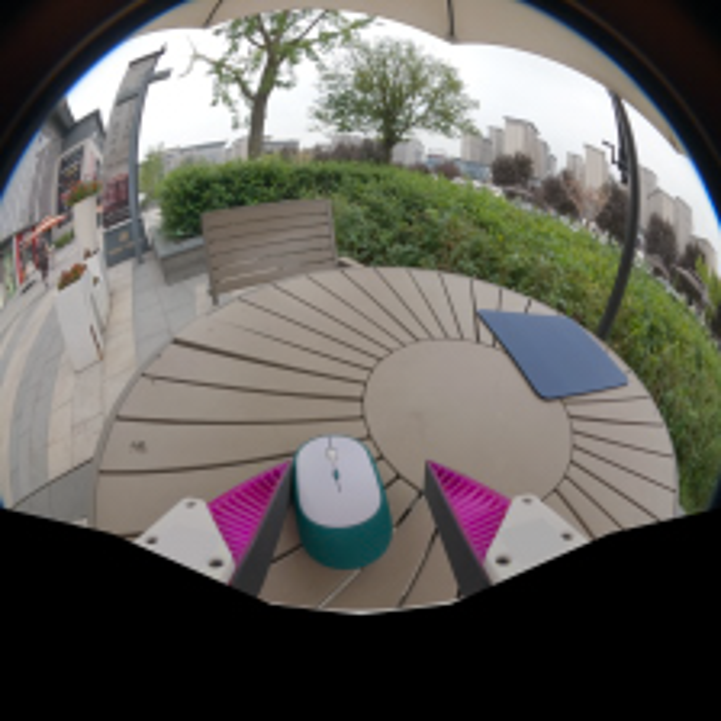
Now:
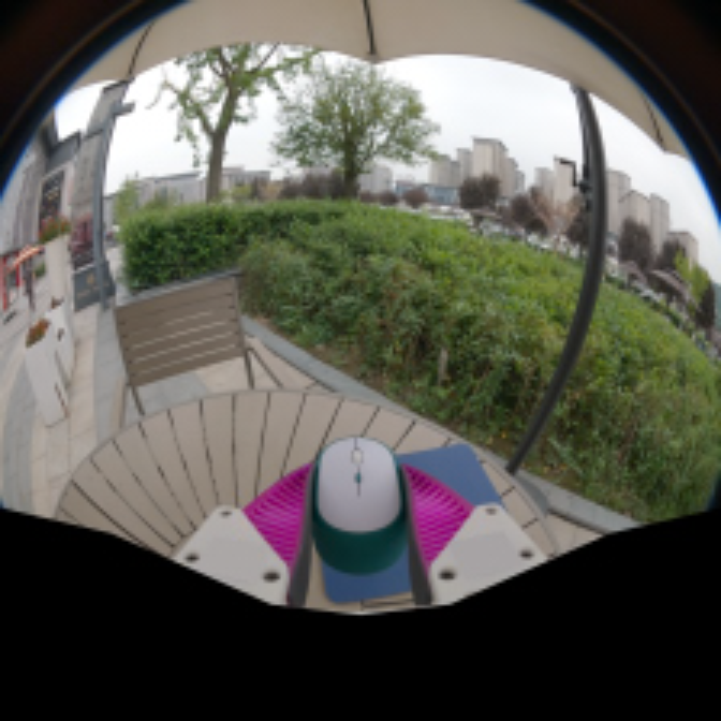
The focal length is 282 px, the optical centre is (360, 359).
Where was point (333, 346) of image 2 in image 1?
hidden
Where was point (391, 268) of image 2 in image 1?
[447, 221]
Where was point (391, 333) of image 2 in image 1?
hidden
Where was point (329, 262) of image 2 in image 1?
[383, 215]
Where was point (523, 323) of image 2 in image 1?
[570, 278]
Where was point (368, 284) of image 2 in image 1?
[425, 235]
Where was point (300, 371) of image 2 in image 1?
hidden
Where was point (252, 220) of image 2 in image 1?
[299, 176]
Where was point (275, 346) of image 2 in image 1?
hidden
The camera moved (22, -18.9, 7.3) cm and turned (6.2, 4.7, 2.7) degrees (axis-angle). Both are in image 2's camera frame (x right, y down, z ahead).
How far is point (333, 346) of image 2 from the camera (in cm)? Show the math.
Match in image 1: hidden, so can't triangulate
Depth: about 214.8 cm
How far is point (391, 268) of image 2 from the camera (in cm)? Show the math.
Match in image 1: (447, 221)
Lens distortion: too large to triangulate
Depth: about 180.6 cm
